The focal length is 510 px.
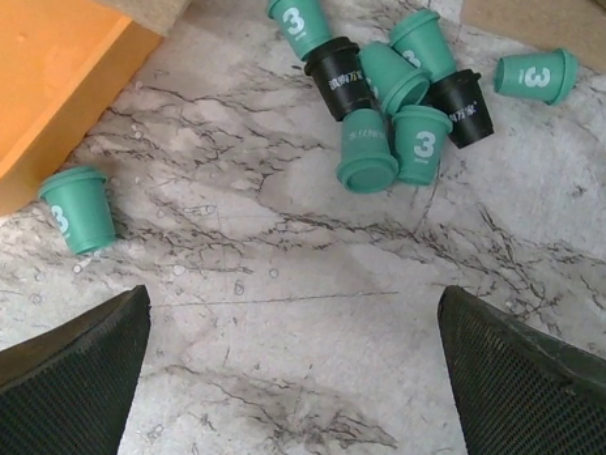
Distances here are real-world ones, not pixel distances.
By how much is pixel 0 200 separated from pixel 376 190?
204 millimetres

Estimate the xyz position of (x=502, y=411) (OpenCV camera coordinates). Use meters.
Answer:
(0.040, 0.037, 0.102)

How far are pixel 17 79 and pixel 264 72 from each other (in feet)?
0.491

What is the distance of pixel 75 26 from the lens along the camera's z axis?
12.60 inches

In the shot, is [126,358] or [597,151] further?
[597,151]

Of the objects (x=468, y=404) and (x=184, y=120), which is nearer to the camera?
(x=468, y=404)

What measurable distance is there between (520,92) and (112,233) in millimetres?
267

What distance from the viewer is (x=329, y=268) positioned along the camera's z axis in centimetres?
30.7

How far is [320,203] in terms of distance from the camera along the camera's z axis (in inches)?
12.44

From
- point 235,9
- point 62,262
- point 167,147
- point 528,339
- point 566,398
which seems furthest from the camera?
point 235,9

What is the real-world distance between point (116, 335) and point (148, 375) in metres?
0.175

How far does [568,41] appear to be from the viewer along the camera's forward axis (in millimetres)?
359

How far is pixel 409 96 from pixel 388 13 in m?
0.081

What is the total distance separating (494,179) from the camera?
13.16 inches

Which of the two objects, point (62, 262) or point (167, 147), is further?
point (167, 147)

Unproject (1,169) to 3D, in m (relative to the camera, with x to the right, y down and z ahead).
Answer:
(-0.137, -0.026, 0.232)

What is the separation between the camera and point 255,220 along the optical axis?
0.308 metres

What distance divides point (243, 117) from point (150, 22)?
8.7 centimetres

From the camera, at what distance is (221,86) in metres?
0.327

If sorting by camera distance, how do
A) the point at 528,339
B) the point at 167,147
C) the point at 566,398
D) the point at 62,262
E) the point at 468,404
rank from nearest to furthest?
the point at 566,398 < the point at 528,339 < the point at 468,404 < the point at 62,262 < the point at 167,147

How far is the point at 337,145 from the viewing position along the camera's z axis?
0.327m

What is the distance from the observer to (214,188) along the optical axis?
310 millimetres

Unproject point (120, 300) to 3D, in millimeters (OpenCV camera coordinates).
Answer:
(-46, 18, 128)
